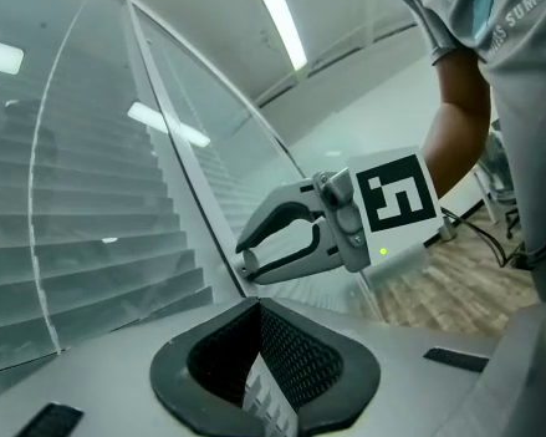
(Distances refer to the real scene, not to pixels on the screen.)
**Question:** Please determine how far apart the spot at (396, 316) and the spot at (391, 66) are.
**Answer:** ~11.9 feet

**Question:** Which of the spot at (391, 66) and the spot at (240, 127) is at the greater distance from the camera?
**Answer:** The spot at (391, 66)

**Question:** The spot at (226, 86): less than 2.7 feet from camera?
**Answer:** No

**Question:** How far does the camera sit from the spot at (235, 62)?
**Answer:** ~6.8 feet

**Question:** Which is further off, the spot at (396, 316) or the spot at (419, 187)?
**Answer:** The spot at (396, 316)

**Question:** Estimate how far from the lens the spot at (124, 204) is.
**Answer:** ~0.5 feet

